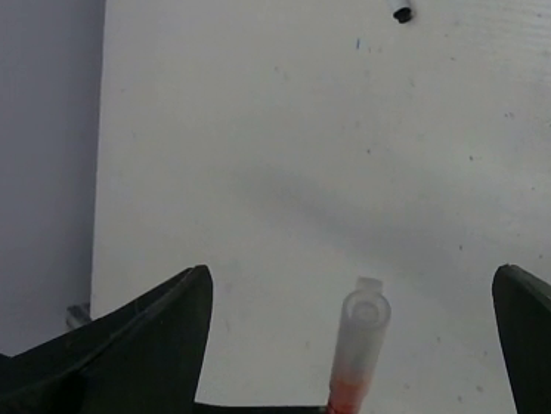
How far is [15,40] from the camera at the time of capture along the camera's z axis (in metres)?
0.605

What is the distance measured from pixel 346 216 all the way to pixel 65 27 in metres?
0.419

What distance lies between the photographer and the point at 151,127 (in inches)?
21.63

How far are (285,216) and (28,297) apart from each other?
0.417 metres

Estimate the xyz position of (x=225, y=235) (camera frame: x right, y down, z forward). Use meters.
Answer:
(-0.038, 0.022, 0.468)

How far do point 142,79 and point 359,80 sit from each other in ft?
0.913

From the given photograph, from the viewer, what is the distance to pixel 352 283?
36.2 cm

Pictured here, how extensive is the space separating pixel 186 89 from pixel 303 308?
8.34 inches

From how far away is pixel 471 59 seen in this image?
0.278 metres

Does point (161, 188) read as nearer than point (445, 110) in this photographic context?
No

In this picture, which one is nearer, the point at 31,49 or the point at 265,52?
the point at 265,52

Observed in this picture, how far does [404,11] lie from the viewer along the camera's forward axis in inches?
11.88

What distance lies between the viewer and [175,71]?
1.662 ft

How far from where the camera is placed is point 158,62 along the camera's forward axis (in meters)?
0.527

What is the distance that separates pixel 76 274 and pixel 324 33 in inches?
19.10

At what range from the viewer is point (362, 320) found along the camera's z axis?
149mm

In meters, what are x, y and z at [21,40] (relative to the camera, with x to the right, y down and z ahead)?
(-0.250, -0.166, 0.608)

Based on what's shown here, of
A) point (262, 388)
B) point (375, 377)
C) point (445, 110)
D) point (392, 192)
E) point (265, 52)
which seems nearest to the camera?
point (445, 110)

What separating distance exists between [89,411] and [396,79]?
26.9 centimetres

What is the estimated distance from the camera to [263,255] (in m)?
0.431

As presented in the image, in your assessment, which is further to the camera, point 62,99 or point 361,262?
point 62,99

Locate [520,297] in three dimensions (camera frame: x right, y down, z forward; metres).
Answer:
(0.053, 0.020, 0.121)

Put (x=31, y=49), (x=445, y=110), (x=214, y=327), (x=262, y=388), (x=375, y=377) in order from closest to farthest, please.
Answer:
(x=445, y=110) < (x=375, y=377) < (x=262, y=388) < (x=214, y=327) < (x=31, y=49)
